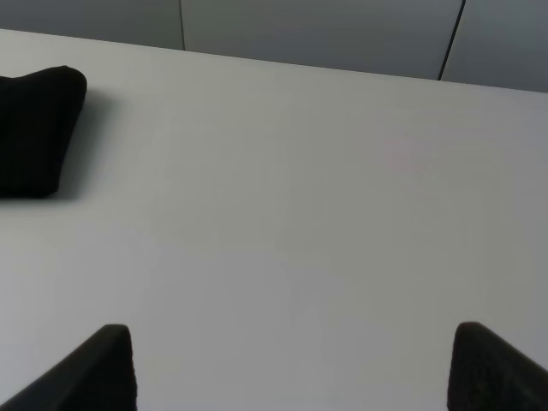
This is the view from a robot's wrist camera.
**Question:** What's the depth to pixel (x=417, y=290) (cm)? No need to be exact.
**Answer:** Approximately 44 cm

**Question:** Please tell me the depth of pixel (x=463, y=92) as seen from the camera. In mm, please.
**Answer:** Approximately 645 mm

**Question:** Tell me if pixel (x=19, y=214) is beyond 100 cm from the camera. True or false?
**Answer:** False

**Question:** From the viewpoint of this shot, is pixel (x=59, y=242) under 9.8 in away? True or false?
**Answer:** False

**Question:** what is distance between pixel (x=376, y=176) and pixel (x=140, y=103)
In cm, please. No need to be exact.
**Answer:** Approximately 27 cm

